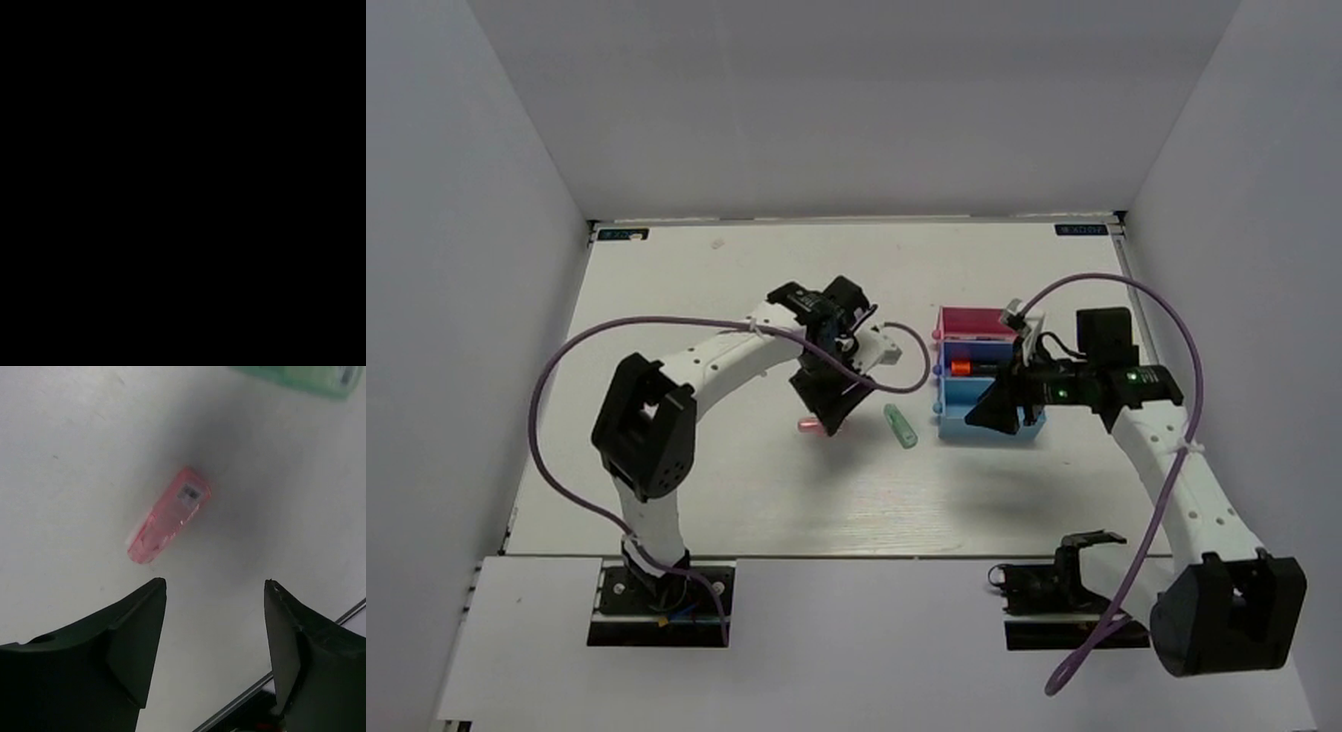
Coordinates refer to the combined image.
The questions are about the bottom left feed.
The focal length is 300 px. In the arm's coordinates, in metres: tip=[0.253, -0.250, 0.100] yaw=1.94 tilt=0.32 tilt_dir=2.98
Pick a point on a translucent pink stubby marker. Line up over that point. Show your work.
Translucent pink stubby marker: pixel (169, 515)
Going straight down, the gripper lands at: (199, 510)
Gap right in the picture: about -0.021 m
Gap up in the picture: about -0.001 m
Picture right, in the arm's axes = (cos(yaw), sin(yaw)) = (cos(1.94), sin(1.94)) = (-0.361, 0.933)
Picture up, in the arm's axes = (-sin(yaw), cos(yaw)) = (-0.933, -0.361)
Move = gap right * picture right + gap up * picture up = -0.021 * (-0.361, 0.933) + (-0.001) * (-0.933, -0.361) = (0.009, -0.019) m
Goal = tip + move = (0.253, -0.250) + (0.009, -0.019) = (0.262, -0.269) m
Distance to move = sqrt(0.009^2 + (-0.019)^2) = 0.021 m
Lined up before moving (within 0.02 m)? 0.021 >= 0.02, so no
